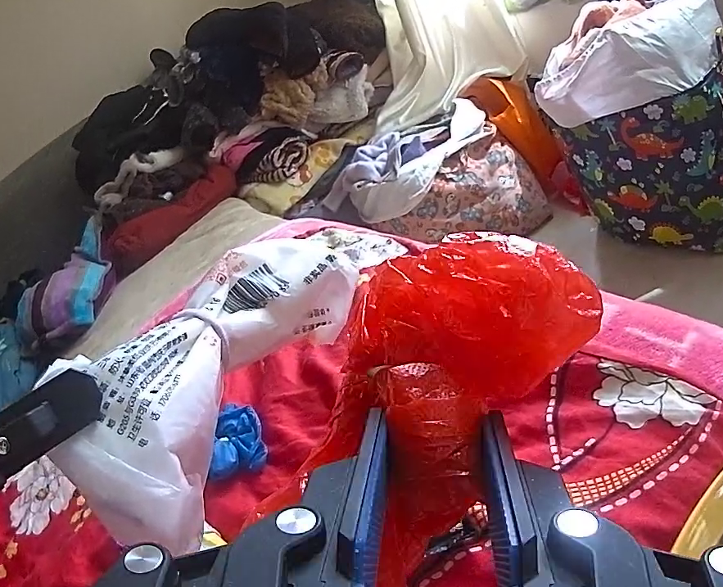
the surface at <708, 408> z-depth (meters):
0.25
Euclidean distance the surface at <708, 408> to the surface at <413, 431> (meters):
0.24
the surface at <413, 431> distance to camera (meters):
0.11
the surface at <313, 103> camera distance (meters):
1.72
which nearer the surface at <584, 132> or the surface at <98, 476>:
surface at <98, 476>
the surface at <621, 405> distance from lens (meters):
0.28
